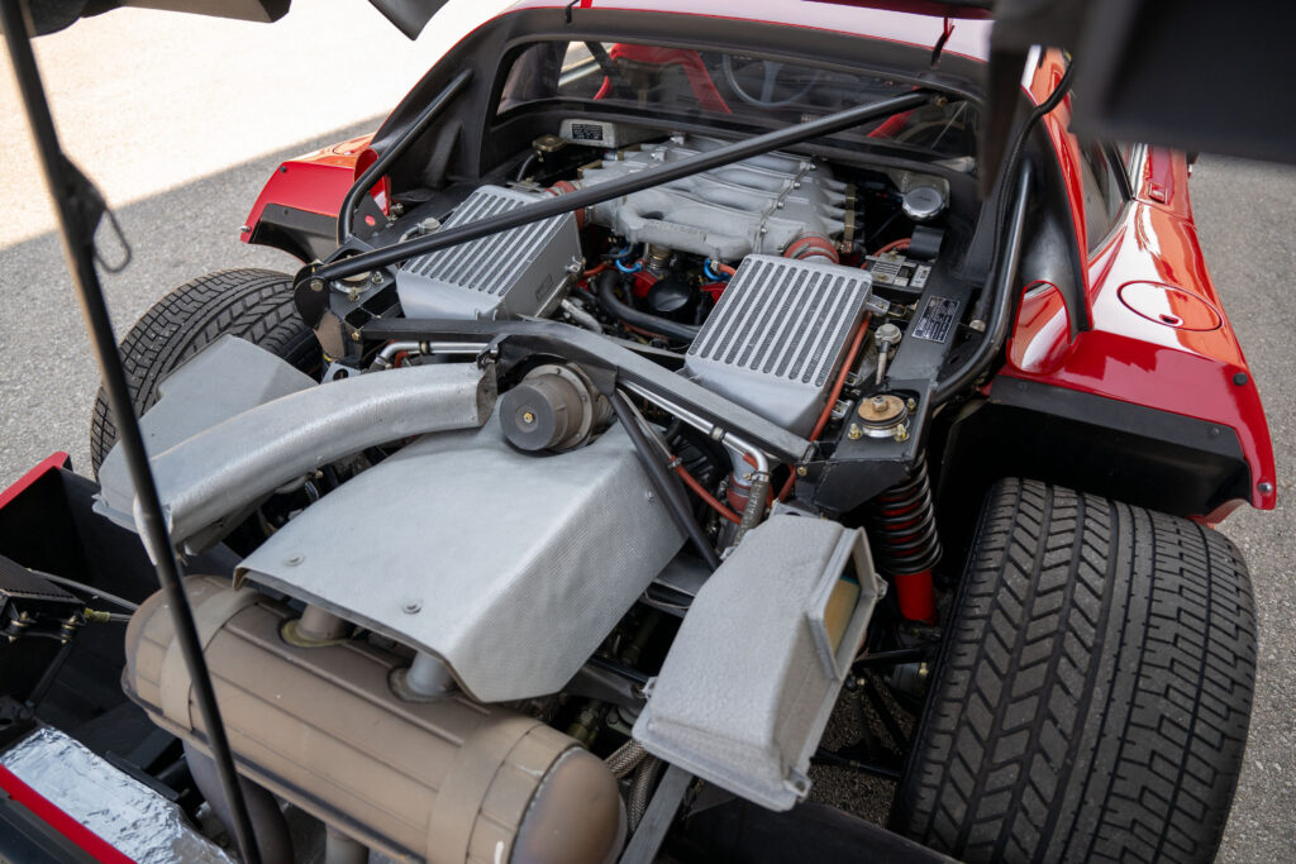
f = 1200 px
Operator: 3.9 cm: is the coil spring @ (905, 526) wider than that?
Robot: Yes.
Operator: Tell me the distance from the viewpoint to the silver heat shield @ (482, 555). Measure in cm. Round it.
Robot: 133 cm.
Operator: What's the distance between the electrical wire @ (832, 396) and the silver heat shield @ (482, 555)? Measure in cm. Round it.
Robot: 50 cm.
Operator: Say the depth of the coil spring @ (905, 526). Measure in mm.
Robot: 1581 mm.
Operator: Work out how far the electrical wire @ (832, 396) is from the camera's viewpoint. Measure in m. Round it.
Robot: 1.54 m.
